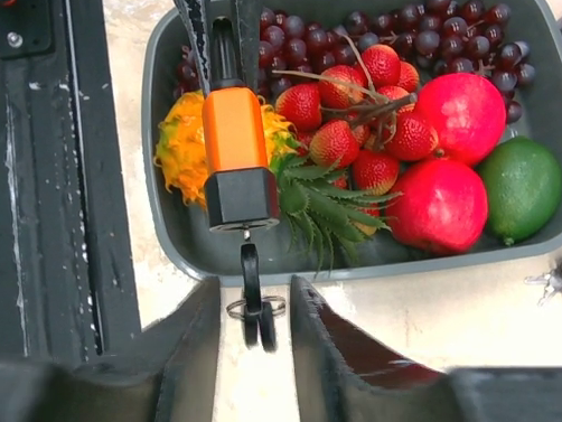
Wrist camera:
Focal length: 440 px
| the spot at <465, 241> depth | 13 in |
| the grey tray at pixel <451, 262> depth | 13 in |
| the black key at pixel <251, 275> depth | 6 in |
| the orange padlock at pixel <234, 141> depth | 5 in |
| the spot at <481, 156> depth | 14 in |
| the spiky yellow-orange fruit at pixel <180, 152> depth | 13 in |
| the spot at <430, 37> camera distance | 15 in |
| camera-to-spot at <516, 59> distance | 15 in |
